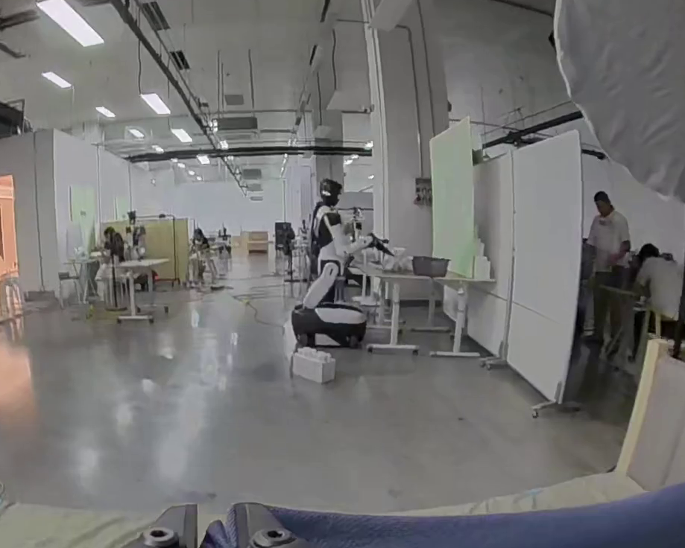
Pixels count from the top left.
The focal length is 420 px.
Looking at this photo, what's the depth of the spot at pixel x=300, y=99? Use feet. Round it.
Answer:
25
Which is closer to where the photo was taken from, the spot at pixel x=112, y=459 or the spot at pixel x=274, y=195?
Answer:
spot at pixel x=112, y=459
please estimate depth for the spot at pixel x=522, y=66
Use feet. Round it.
Answer:
21
I want to know how far the spot at pixel x=499, y=272 is from the camera. Use feet. Round it.
Answer:
12
Tell me the distance between the camera and the spot at pixel x=22, y=374. Use feet. Round it.
Answer:
9
What's the camera depth reading for the spot at pixel x=30, y=82? Use feet. Round it.
Answer:
17
